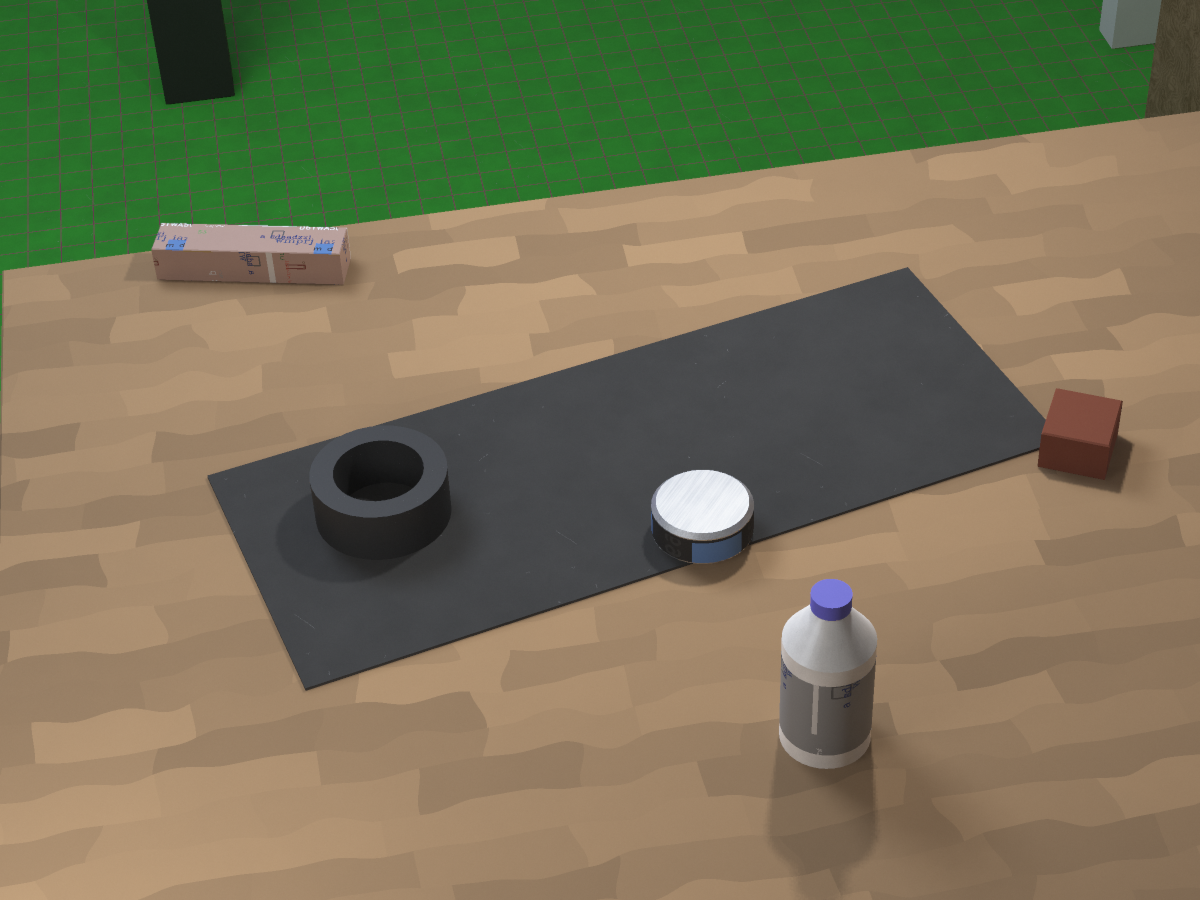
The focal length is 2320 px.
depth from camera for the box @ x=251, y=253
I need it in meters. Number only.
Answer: 2.19
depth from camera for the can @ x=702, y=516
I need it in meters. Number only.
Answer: 1.90
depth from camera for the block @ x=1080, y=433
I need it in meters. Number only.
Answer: 1.96
